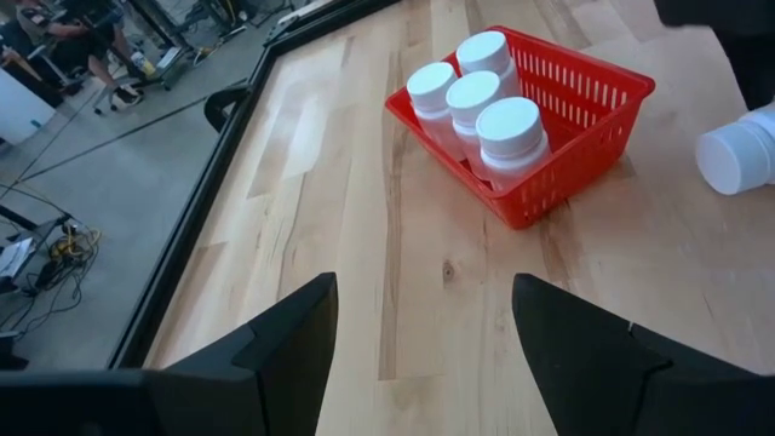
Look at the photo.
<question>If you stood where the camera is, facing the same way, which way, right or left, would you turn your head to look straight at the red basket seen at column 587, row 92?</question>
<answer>Right</answer>
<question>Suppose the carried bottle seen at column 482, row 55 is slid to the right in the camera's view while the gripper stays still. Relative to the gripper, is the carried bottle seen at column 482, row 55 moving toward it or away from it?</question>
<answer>Away from it</answer>
